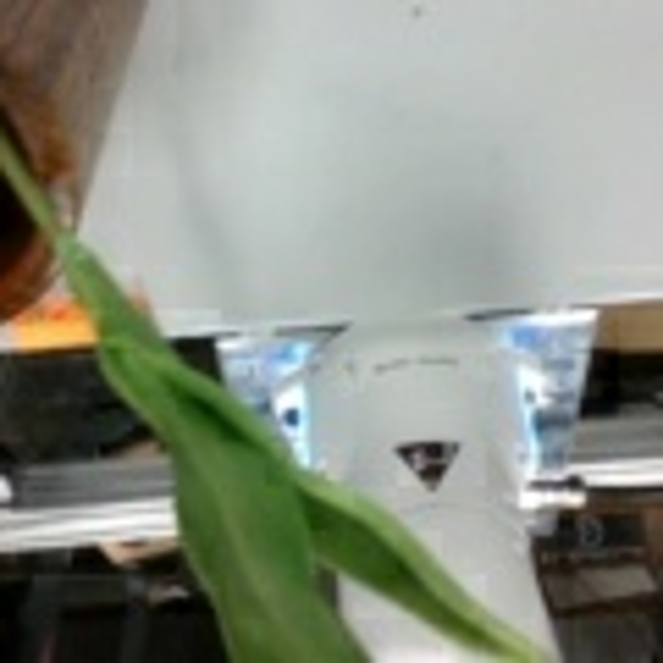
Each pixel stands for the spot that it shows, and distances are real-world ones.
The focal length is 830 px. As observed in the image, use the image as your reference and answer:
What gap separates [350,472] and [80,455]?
3.724ft

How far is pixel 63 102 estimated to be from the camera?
0.17m

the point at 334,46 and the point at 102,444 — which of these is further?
the point at 102,444

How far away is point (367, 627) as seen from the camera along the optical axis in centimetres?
45.4

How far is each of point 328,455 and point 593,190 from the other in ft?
0.77

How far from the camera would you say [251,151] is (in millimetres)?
339

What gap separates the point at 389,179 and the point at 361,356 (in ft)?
0.62

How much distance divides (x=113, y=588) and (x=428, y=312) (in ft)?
6.43

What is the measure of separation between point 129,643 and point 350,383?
1.63 metres

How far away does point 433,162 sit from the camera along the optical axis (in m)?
0.35

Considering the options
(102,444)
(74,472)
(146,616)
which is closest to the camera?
(74,472)

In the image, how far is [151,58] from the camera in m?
0.31

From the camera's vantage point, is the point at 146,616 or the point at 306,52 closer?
the point at 306,52

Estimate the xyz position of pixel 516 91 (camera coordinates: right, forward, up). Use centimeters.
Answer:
(6.1, 32.5, 10.3)

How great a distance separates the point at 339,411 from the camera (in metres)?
0.52

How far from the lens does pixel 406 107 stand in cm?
32.8

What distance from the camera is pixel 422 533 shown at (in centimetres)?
44.1

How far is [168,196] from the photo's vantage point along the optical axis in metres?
0.35

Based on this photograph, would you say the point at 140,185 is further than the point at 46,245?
Yes

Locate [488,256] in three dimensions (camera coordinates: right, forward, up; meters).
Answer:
(0.060, 0.381, 0.046)

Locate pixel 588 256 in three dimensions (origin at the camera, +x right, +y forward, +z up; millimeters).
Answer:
(105, 383, 46)

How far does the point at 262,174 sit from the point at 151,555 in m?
1.43

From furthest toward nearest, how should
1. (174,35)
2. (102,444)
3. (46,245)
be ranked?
(102,444)
(174,35)
(46,245)
